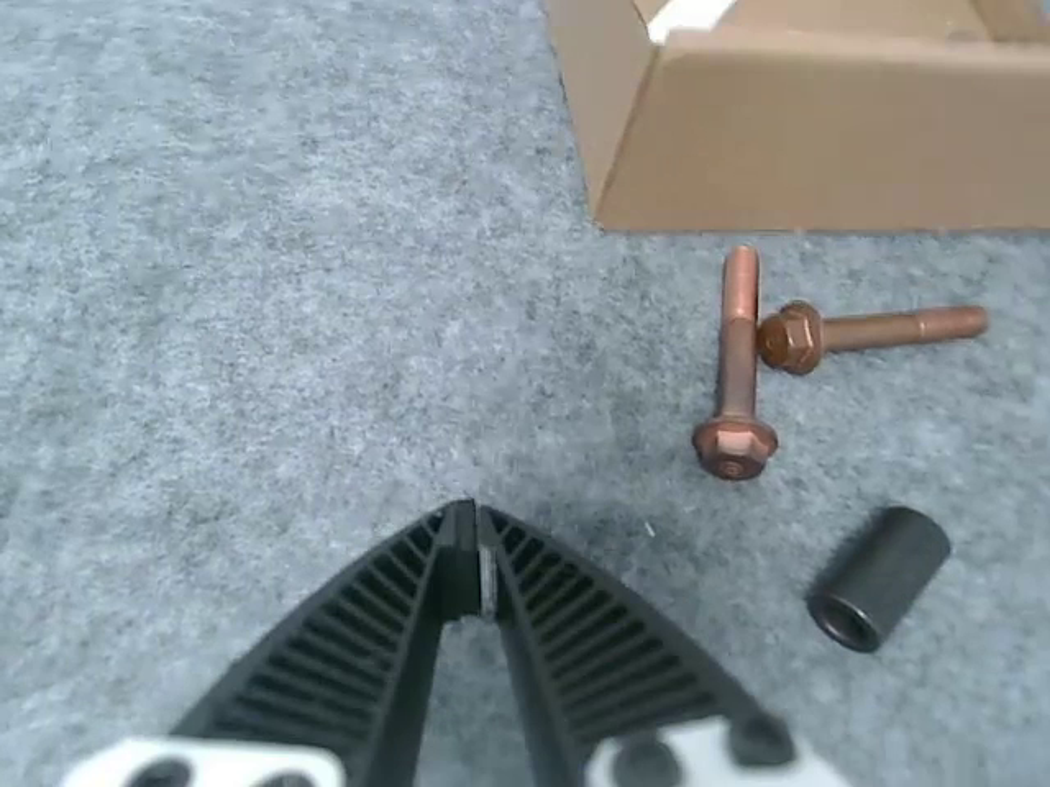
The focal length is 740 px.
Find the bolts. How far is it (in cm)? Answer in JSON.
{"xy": [734, 369], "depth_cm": 20.1}
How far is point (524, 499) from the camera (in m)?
0.186
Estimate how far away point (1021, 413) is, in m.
0.221
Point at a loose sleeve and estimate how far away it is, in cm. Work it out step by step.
Position in the image: (881, 577)
Edge pixels: (830, 638), (921, 514)
Apparent size = √((921 - 830)² + (638 - 514)²) = 154 px
Physical size ≈ 3.8 cm
Depth = focal length × physical size / apparent size = 740 × 3.8 / 154 = 18.3 cm
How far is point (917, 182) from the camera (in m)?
0.225
